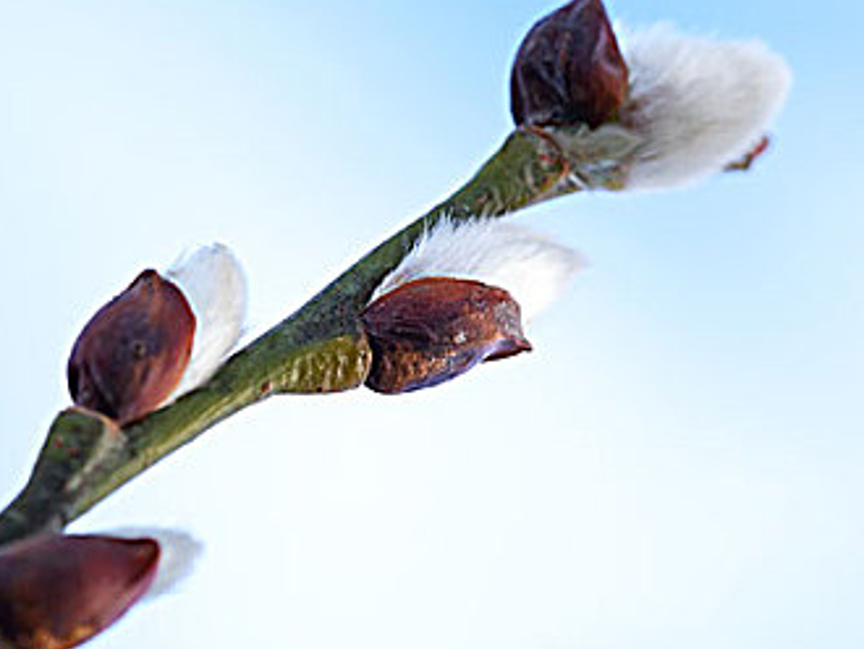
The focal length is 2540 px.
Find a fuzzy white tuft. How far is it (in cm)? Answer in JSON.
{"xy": [490, 260], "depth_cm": 13.2}
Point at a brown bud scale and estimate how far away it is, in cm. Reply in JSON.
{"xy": [56, 592], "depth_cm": 10.7}
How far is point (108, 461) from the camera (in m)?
0.116
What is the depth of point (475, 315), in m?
0.129
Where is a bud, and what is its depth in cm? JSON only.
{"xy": [462, 302], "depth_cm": 12.8}
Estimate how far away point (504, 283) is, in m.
0.133
